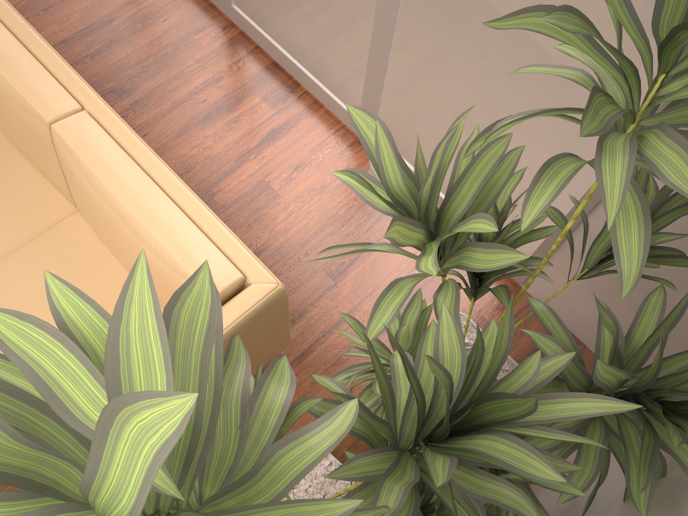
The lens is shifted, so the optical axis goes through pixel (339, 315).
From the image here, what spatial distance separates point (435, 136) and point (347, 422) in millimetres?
1881

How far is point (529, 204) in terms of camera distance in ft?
3.52

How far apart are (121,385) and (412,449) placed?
849 millimetres

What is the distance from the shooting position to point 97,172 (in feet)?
5.96

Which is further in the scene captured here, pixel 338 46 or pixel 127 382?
pixel 338 46

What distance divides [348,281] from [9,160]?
4.72 ft

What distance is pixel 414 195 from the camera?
51.7 inches

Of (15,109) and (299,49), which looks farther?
(299,49)

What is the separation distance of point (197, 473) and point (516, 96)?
1.68 m

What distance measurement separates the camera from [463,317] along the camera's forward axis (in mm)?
2332

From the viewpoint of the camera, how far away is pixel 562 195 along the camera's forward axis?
2.12 meters

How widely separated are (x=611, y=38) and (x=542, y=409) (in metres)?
1.10

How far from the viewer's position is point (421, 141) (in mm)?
2541

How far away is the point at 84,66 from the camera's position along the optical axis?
2951mm

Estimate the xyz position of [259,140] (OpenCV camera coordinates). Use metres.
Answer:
(-0.39, -0.85, 2.88)

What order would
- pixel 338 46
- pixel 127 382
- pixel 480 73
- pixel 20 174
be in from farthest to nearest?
1. pixel 338 46
2. pixel 20 174
3. pixel 480 73
4. pixel 127 382

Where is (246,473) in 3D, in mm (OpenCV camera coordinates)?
(-128, 217, 816)

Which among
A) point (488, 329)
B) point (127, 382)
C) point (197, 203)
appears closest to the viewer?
point (127, 382)

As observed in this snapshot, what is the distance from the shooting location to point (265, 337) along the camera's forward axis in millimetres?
2010

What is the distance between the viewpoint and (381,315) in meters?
1.31

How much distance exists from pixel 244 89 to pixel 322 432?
255 centimetres

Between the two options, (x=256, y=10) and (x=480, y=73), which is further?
(x=256, y=10)

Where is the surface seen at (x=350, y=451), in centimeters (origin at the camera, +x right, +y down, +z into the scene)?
(4, 55, 241)
